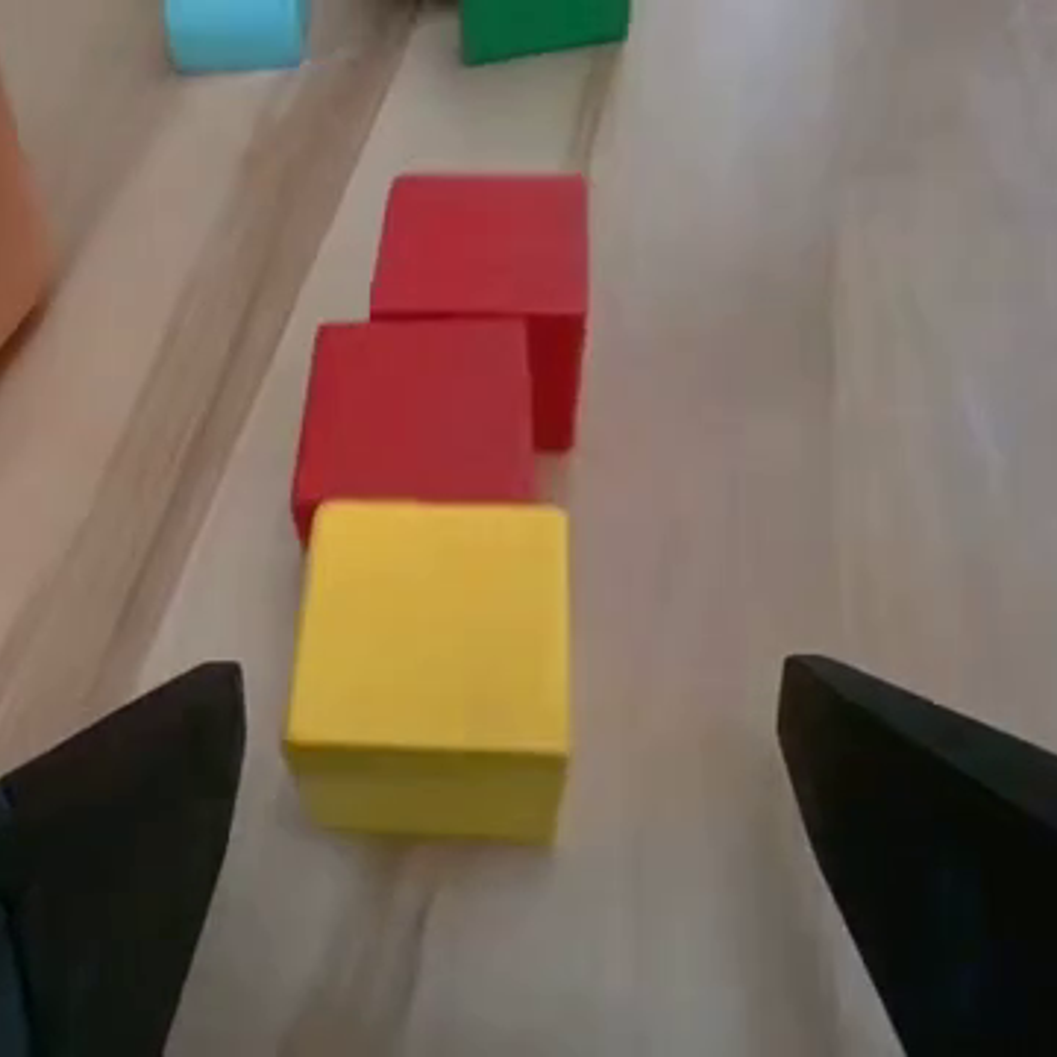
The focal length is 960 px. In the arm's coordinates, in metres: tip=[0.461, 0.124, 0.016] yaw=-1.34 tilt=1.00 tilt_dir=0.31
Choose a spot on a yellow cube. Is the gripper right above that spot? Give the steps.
Yellow cube: at (427, 662)
Going straight down, the gripper lands at: (518, 693)
Gap right in the picture: about -0.009 m
Gap up in the picture: about -0.002 m
Picture right, in the arm's axes = (cos(yaw), sin(yaw)) = (cos(-1.34), sin(-1.34)) = (0.229, -0.973)
Picture up, in the arm's axes = (-sin(yaw), cos(yaw)) = (0.973, 0.229)
Move = gap right * picture right + gap up * picture up = -0.009 * (0.229, -0.973) + (-0.002) * (0.973, 0.229) = (-0.004, 0.008) m
Goal = tip + move = (0.461, 0.124) + (-0.004, 0.008) = (0.457, 0.132) m
Length of the move = sqrt((-0.004)^2 + 0.008^2) = 0.009 m
Lined up (within 0.02 m)? 0.009 < 0.02, so yes
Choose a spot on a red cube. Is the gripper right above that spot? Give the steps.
Red cube: at (412, 421)
Going straight down, the gripper lands at: (518, 693)
Gap right in the picture: about -0.011 m
Gap up in the picture: about 0.032 m
Picture right, in the arm's axes = (cos(yaw), sin(yaw)) = (cos(-1.34), sin(-1.34)) = (0.229, -0.973)
Picture up, in the arm's axes = (-sin(yaw), cos(yaw)) = (0.973, 0.229)
Move = gap right * picture right + gap up * picture up = -0.011 * (0.229, -0.973) + 0.032 * (0.973, 0.229) = (0.029, 0.018) m
Goal = tip + move = (0.461, 0.124) + (0.029, 0.018) = (0.490, 0.142) m
Length of the move = sqrt(0.029^2 + 0.018^2) = 0.034 m
Lined up (within 0.02 m)? 0.034 >= 0.02, so no
